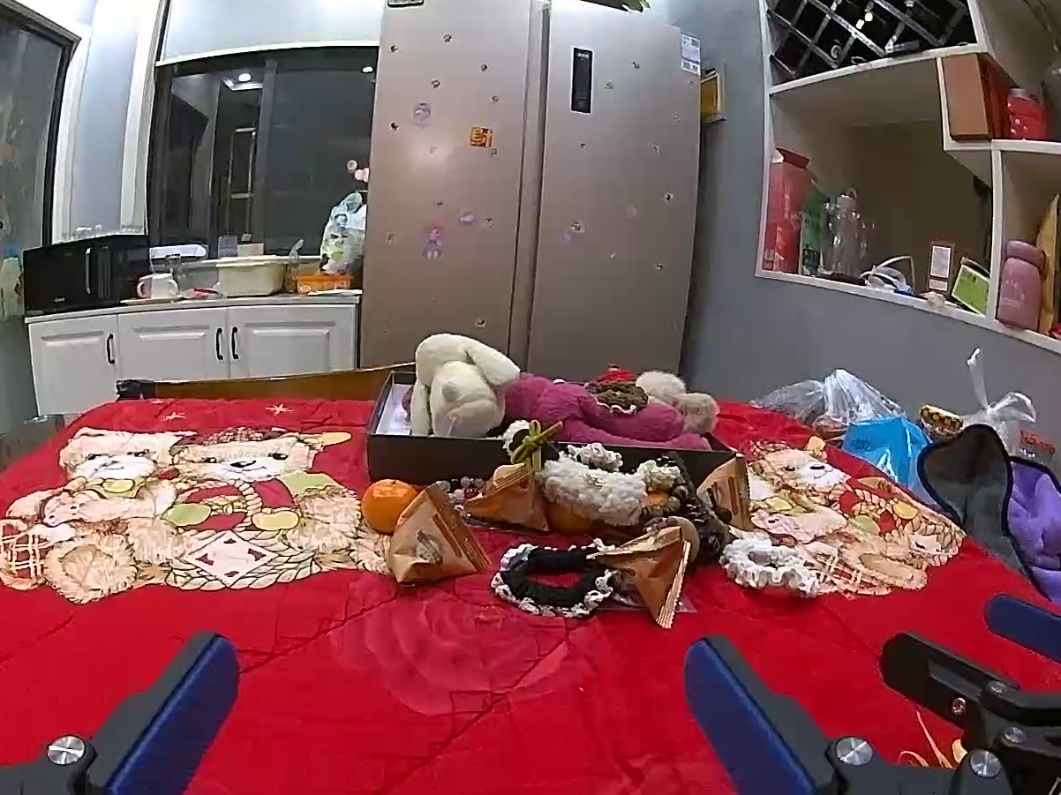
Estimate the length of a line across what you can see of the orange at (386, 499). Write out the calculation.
Actual span ≈ 3.6 cm
Opposite edges: (369, 525), (400, 480)
Span in the image = √((400 − 369)² + (525 − 480)²) = 55 px
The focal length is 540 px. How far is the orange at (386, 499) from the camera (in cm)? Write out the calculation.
Distance from the camera = focal length × actual span ÷ span in the image = 540 × 3.6 ÷ 55 = 35.3 cm
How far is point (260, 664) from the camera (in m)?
0.229
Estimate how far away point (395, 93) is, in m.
1.113
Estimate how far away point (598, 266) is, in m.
1.339
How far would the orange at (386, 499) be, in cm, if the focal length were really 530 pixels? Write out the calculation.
Distance from the camera = focal length × actual span ÷ span in the image = 530 × 3.6 ÷ 55 = 34.7 cm
